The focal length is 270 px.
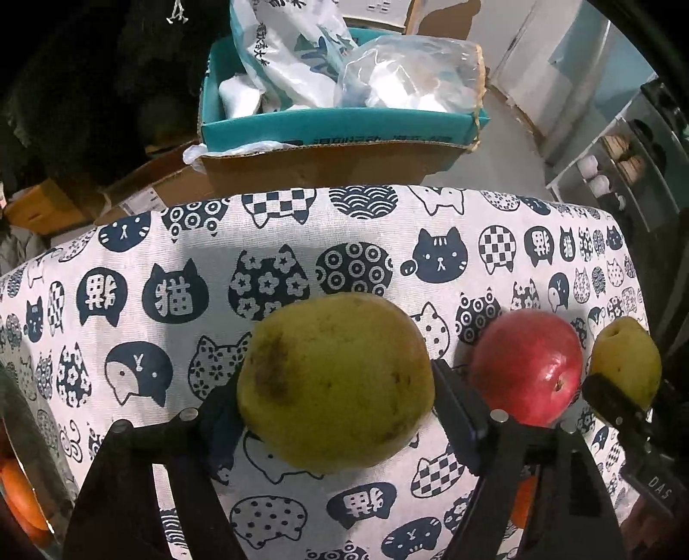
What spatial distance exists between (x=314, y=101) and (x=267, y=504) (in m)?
0.349

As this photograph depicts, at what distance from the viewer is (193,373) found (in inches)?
4.40

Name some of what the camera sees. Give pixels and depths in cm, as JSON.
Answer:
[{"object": "red apple", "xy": [528, 367], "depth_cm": 9.8}, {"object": "yellow fruit", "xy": [336, 370], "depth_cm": 6.7}, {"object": "teal box", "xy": [345, 129], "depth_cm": 23.4}]

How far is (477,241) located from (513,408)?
0.346 feet

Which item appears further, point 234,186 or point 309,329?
point 234,186

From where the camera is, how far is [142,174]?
40.7 centimetres

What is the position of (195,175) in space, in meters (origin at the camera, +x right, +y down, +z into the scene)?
(-0.272, -0.212, 0.400)

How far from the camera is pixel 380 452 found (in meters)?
0.073

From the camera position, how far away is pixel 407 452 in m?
0.125

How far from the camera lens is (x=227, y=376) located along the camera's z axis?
4.59 inches

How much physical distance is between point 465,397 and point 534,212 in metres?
0.181

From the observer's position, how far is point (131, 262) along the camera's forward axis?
0.111m

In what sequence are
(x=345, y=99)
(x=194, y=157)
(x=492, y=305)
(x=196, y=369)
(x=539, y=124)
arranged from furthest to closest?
(x=539, y=124), (x=345, y=99), (x=194, y=157), (x=492, y=305), (x=196, y=369)

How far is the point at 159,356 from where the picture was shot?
108 millimetres

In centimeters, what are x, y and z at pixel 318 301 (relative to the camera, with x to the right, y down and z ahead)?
(-0.8, 0.3, 8.4)

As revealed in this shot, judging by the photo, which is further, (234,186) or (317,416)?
(234,186)

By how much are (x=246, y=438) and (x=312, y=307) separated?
0.081 m

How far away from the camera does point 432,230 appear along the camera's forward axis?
15.0 cm
